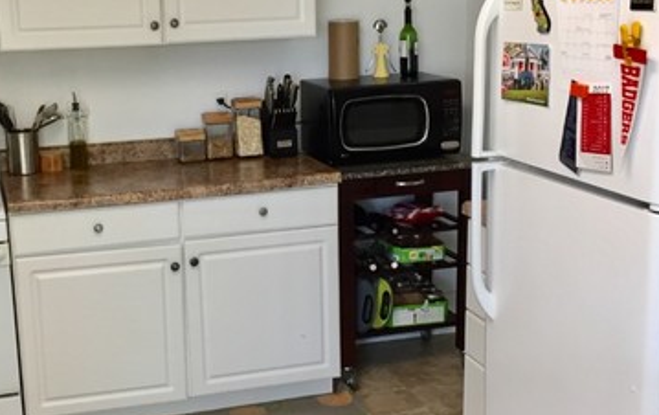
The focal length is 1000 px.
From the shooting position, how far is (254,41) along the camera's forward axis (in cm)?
400

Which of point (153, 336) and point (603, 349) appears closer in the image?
point (603, 349)

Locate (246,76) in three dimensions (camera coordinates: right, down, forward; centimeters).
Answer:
(-34, -53, 404)

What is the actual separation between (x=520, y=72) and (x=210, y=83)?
6.23 ft

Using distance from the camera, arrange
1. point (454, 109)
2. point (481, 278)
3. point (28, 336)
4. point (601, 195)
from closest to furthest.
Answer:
point (601, 195), point (481, 278), point (28, 336), point (454, 109)

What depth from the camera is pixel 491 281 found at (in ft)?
8.33

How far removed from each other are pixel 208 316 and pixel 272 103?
896 mm

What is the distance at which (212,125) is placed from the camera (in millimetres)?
3853

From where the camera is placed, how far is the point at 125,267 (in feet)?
11.0

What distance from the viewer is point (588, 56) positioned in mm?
2075

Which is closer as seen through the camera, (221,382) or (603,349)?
(603,349)

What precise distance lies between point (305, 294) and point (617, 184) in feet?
5.78

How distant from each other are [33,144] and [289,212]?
1.00 meters

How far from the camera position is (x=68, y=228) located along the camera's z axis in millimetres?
3268

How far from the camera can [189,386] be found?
11.6 ft

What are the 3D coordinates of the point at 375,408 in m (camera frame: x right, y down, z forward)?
(0.17, 0.74, 3.68)

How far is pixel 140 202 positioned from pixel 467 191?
130cm

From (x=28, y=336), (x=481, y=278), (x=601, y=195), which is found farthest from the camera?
(x=28, y=336)

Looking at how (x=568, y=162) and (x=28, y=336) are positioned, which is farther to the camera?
(x=28, y=336)

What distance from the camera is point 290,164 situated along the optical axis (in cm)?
377

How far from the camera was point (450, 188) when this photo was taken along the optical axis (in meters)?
3.86

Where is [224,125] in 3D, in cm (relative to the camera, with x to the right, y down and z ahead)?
(-41, -32, 387)

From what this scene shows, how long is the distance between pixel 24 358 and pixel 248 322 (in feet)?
2.59
